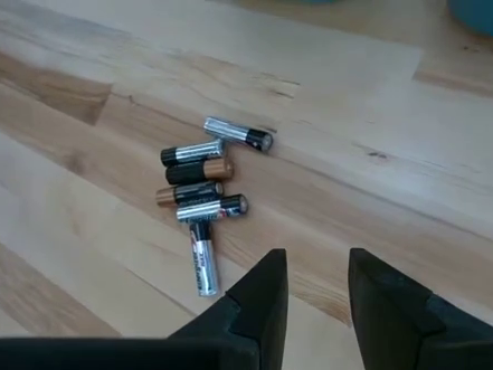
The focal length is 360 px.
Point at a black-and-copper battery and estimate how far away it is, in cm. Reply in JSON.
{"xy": [215, 169], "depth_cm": 24.9}
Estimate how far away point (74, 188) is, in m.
0.307
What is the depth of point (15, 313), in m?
0.307
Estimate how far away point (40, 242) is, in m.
0.310
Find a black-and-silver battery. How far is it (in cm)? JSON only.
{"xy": [223, 129], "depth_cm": 25.2}
